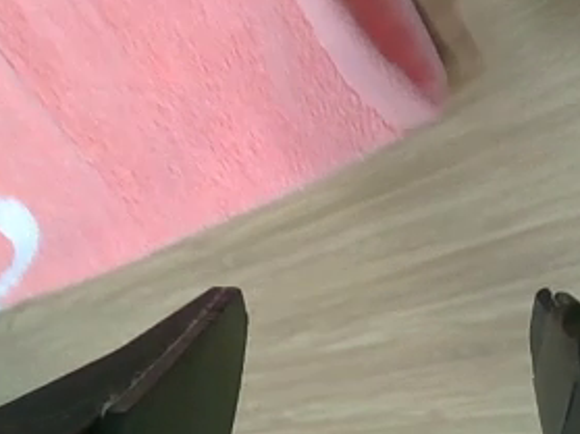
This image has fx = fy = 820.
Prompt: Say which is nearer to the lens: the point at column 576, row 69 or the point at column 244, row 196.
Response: point at column 576, row 69

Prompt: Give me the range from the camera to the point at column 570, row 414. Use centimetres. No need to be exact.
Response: 11

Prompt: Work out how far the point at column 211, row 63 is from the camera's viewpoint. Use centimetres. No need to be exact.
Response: 23

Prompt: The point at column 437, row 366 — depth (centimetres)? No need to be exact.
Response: 25

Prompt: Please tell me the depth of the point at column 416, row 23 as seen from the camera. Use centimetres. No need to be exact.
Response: 18

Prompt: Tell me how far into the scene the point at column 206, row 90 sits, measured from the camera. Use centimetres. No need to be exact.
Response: 23

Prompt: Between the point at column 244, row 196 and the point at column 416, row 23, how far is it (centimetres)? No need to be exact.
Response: 9

